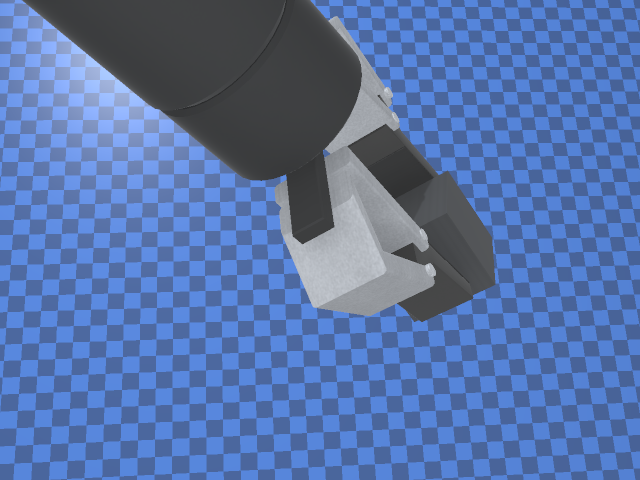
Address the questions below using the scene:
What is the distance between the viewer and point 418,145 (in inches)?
22.31

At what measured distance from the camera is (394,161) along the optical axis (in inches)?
12.84

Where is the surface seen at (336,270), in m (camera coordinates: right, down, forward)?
(0.005, 0.009, 0.243)

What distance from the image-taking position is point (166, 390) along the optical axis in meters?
0.499

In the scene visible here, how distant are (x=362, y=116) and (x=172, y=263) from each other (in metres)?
0.252

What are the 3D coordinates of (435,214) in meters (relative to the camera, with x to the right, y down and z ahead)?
(0.043, -0.010, 0.307)

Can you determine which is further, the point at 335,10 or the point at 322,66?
the point at 335,10

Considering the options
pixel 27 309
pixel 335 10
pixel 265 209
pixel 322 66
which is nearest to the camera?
pixel 322 66

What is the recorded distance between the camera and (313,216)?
0.780 feet

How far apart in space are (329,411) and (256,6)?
332 millimetres

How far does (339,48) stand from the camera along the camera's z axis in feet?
0.810

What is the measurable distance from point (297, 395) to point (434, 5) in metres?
0.303

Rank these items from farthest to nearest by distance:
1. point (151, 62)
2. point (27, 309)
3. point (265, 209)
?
point (265, 209) > point (27, 309) > point (151, 62)

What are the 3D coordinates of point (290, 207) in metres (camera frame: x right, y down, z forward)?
(-0.009, -0.010, 0.246)

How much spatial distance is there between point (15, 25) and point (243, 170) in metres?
0.386

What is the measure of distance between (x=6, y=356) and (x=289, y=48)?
1.140ft

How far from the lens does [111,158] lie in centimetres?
54.4

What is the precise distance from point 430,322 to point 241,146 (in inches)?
12.20

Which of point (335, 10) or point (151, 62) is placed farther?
point (335, 10)

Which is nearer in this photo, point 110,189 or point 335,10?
point 110,189

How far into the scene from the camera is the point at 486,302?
0.535 meters

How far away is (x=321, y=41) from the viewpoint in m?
0.239

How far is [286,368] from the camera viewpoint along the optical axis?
1.672 ft
